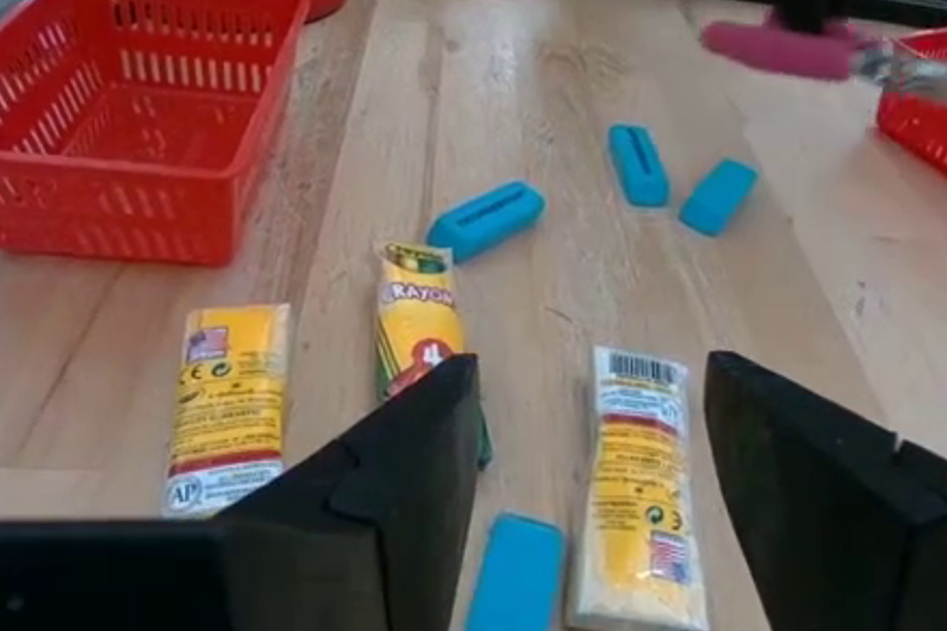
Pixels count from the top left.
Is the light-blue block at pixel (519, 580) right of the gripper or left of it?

left

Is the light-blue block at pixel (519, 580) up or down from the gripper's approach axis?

down

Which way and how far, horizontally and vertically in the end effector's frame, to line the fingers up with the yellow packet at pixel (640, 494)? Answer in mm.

right 25, down 87

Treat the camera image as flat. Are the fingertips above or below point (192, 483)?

above

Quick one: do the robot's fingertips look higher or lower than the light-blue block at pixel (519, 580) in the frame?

higher

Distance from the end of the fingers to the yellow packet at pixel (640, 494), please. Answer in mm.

121

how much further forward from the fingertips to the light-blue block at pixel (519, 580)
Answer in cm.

5.8

